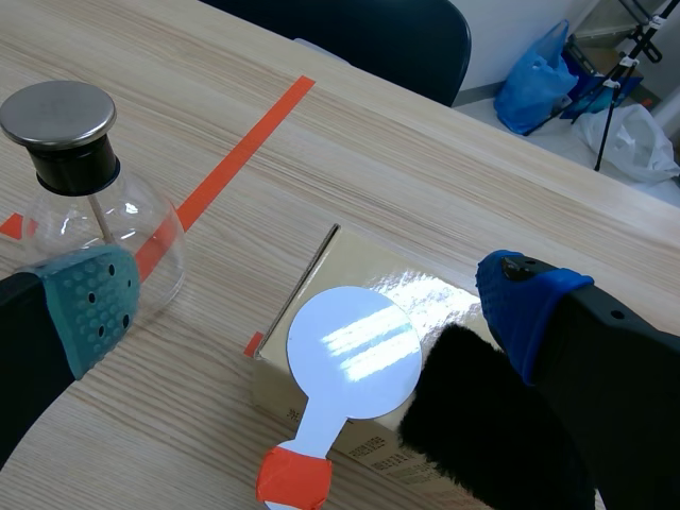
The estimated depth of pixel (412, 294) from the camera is 25 centimetres.
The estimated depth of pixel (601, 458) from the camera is 7 centimetres.
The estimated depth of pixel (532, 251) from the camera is 42 centimetres.
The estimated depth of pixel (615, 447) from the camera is 7 centimetres.
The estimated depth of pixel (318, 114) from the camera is 48 centimetres.
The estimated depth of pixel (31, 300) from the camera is 8 centimetres.
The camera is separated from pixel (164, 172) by 39 centimetres.
